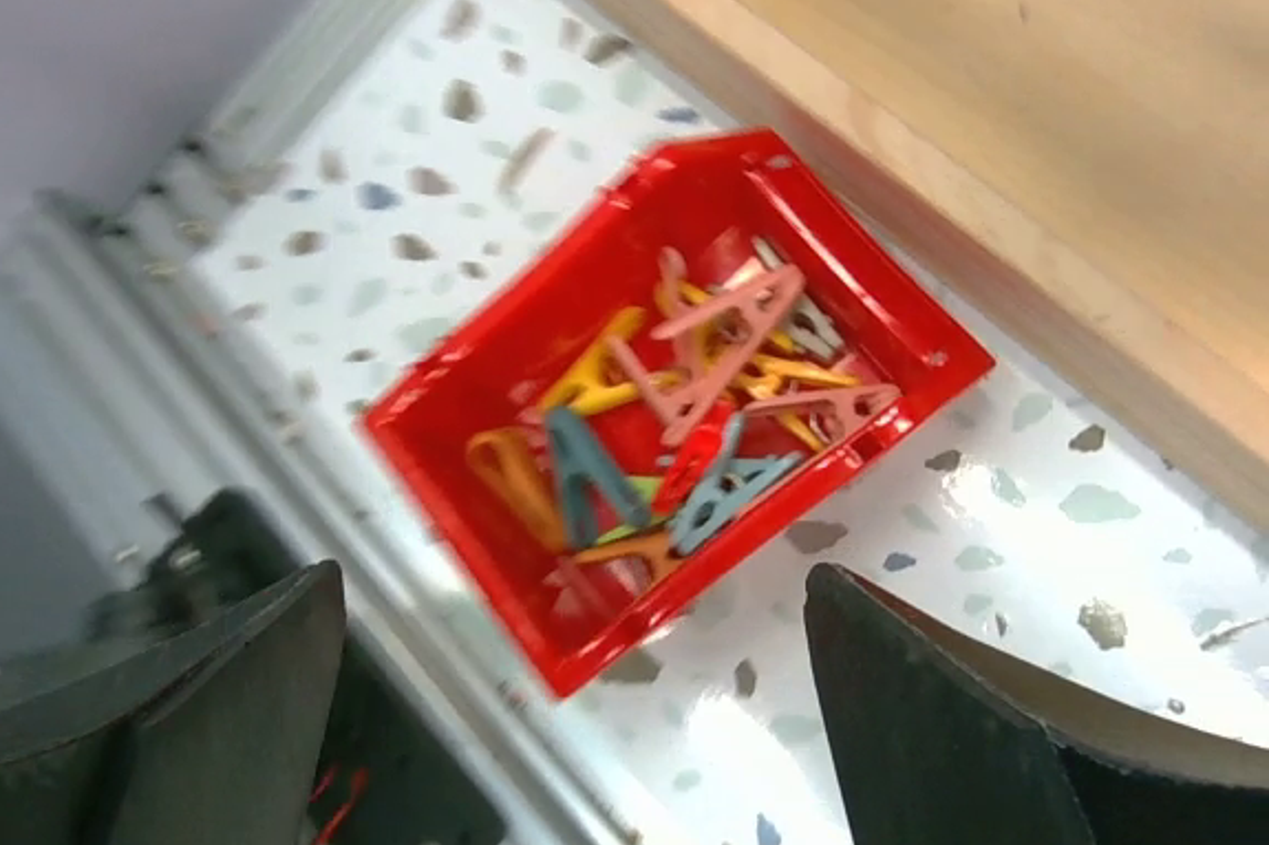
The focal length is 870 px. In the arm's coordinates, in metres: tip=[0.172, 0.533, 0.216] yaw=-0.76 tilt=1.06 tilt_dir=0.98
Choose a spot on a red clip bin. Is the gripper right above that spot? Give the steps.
Red clip bin: at (482, 563)
Where the gripper would land: (689, 599)
Offset right in the image: about -0.067 m
Offset up in the image: about 0.012 m
Image right, in the arm's axes = (cos(yaw), sin(yaw)) = (cos(-0.76), sin(-0.76)) = (0.725, -0.689)
Image up, in the arm's axes = (-sin(yaw), cos(yaw)) = (0.689, 0.725)
Move = offset right * image right + offset up * image up = -0.067 * (0.725, -0.689) + 0.012 * (0.689, 0.725) = (-0.040, 0.055) m
Target = tip + move = (0.172, 0.533) + (-0.040, 0.055) = (0.132, 0.588) m
Length of the move = sqrt((-0.040)^2 + 0.055^2) = 0.068 m
Lined up (within 0.02 m)? 0.068 >= 0.02, so no
